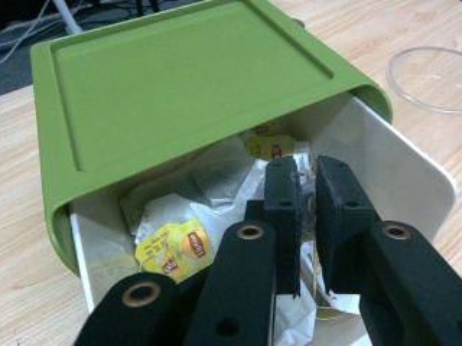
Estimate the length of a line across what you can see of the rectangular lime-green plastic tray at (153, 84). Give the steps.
Physical size ≈ 13.8 cm
Edge pixels: (43, 165), (310, 35)
Size in the image = √((310 - 43)² + (165 - 35)²) = 297 px
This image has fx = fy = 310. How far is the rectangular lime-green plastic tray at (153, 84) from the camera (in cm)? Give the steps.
Depth = focal length × physical size / size in the image = 310 × 13.8 / 297 = 14.4 cm
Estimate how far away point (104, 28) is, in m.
0.181
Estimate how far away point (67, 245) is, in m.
0.106
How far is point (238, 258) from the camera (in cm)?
6.4
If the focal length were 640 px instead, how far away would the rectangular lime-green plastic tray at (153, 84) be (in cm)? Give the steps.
Depth = focal length × physical size / size in the image = 640 × 13.8 / 297 = 29.7 cm
